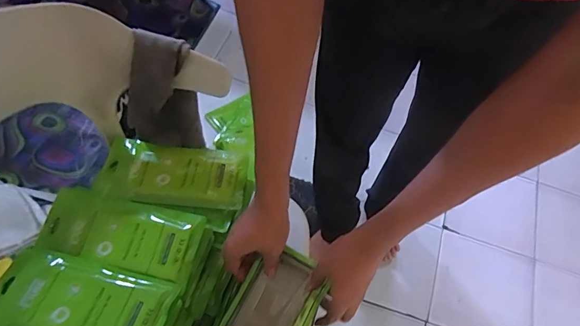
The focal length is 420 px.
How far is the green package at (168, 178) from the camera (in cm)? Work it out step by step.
Edge pixels: (101, 168), (246, 186)
Physical size ≈ 22.7 cm
Size in the image = √((246 - 101)² + (186 - 168)²) = 146 px
Distance from the camera = focal length × physical size / size in the image = 420 × 22.7 / 146 = 65.3 cm
